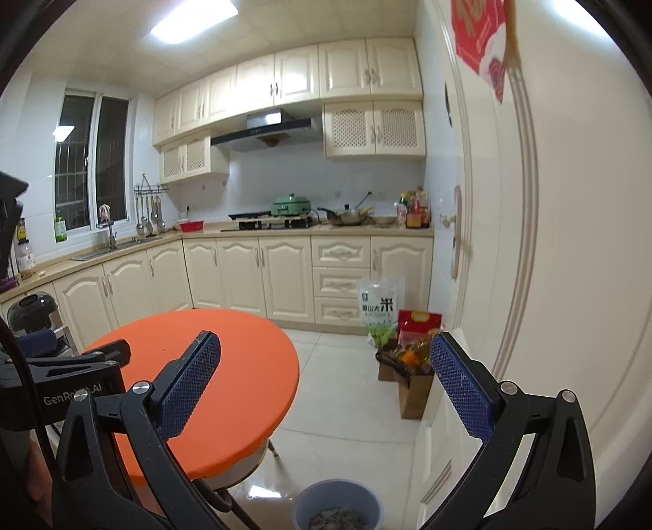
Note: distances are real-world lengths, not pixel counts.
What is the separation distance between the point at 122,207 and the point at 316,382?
219.2 cm

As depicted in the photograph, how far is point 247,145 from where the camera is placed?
75.96 inches

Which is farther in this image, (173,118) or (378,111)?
(173,118)

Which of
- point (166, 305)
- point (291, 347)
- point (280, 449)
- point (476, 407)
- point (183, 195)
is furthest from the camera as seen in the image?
point (183, 195)

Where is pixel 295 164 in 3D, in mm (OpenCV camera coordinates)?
(-246, -858, 2063)

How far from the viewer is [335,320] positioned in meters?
1.758

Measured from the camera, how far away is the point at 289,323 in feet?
6.077

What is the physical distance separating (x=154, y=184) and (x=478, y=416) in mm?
2770

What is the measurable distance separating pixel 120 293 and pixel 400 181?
2.243m

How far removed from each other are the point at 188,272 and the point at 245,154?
3.936 feet

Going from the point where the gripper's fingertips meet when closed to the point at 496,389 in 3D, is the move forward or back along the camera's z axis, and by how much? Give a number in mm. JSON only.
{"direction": "back", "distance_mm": 64}

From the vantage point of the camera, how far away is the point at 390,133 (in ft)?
5.137

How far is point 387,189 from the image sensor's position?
1.928 m

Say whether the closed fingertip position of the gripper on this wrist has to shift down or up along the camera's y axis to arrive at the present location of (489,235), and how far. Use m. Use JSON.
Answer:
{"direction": "up", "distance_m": 0.085}

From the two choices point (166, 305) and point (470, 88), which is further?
point (166, 305)

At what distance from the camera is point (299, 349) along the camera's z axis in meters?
1.629

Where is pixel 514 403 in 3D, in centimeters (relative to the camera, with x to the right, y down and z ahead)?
(6.3, 4.6, 5.5)

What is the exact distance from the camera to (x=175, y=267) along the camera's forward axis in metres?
1.839

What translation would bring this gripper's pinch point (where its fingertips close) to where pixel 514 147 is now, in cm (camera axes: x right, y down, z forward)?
(24.4, -18.5, 10.0)

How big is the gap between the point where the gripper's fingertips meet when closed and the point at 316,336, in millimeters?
1708

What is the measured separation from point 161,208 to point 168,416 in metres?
2.722

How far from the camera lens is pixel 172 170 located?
2.045 meters

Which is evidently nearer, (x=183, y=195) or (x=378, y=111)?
(x=378, y=111)

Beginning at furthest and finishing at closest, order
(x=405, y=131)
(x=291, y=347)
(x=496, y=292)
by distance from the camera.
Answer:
(x=405, y=131), (x=291, y=347), (x=496, y=292)

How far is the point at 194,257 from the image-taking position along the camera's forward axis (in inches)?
75.05

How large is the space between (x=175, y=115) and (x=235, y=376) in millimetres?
2471

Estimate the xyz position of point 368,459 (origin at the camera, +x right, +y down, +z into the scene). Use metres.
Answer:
(0.181, 0.794, 0.788)
